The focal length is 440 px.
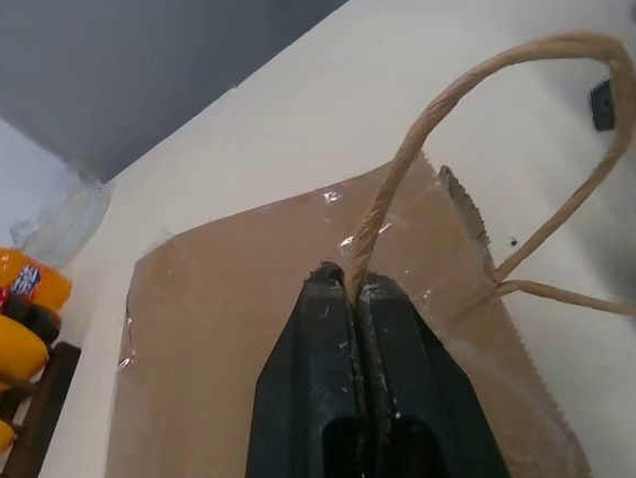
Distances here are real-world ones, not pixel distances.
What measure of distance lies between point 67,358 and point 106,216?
0.257 m

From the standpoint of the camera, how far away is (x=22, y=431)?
0.348 meters

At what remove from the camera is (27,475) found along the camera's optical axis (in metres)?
0.330

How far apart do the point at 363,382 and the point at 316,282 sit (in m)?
0.024

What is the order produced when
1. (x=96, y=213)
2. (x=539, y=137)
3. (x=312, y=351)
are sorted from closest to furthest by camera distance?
(x=312, y=351)
(x=539, y=137)
(x=96, y=213)

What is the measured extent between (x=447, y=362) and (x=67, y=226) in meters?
0.615

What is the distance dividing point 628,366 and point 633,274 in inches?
1.41

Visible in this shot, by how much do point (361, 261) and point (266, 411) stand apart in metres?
0.039

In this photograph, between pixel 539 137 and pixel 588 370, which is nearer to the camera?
pixel 588 370

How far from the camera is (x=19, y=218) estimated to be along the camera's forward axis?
655 millimetres

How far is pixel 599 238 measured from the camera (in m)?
0.175

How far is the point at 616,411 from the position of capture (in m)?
0.141

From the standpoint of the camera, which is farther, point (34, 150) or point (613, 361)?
point (34, 150)

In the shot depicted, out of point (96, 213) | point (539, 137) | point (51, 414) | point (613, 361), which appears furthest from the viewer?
point (96, 213)

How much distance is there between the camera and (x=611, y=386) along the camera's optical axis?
0.479ft

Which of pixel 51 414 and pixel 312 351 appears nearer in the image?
pixel 312 351

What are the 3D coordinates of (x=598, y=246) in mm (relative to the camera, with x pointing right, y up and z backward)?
(111, -3, -174)

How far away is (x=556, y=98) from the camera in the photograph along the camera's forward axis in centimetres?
23.1

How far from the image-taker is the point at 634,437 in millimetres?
135

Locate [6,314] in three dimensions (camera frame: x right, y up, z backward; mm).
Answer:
(-309, -74, -422)

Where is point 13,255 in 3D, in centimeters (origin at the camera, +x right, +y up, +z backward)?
(-34.1, -1.8, -47.9)

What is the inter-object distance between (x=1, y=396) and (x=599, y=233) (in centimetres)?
48.4

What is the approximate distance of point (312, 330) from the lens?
0.231ft
